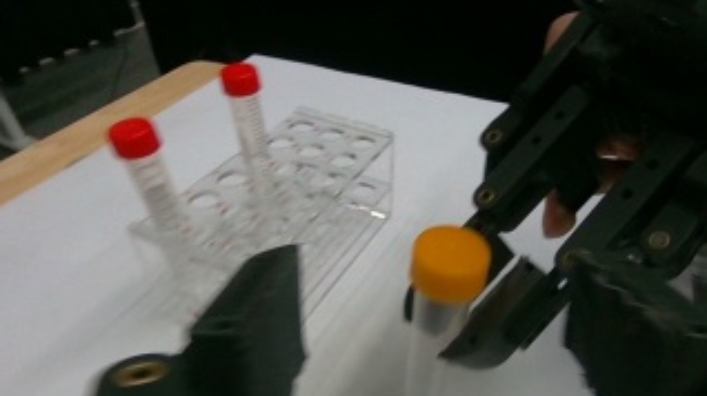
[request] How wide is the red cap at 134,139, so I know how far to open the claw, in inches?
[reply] Approx. 0.7 in
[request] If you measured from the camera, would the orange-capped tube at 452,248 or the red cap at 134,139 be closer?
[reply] The orange-capped tube
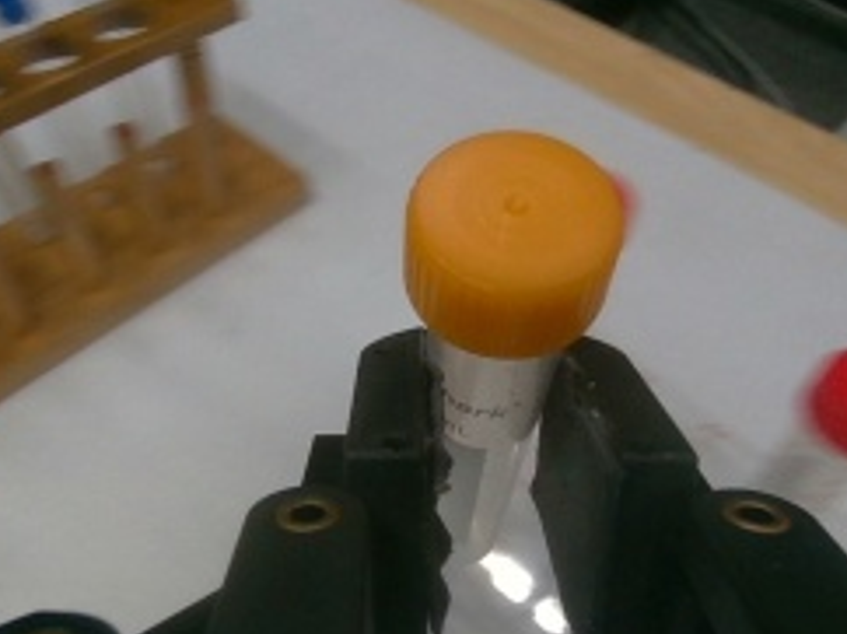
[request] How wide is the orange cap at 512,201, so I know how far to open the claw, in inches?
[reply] Approx. 0.6 in
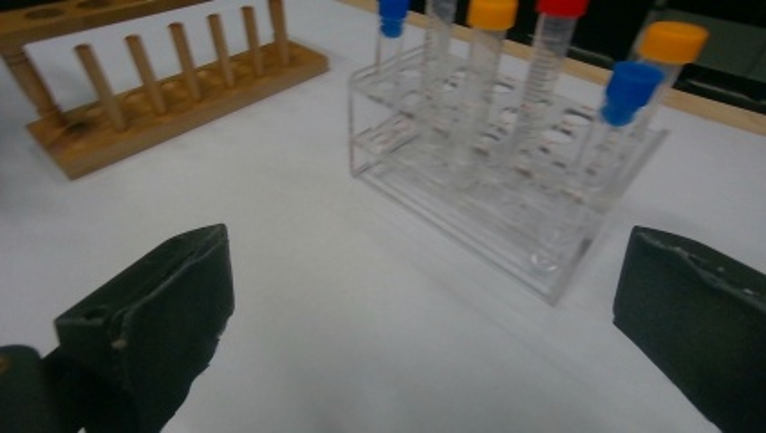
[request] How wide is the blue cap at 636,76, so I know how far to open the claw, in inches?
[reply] Approx. 0.6 in
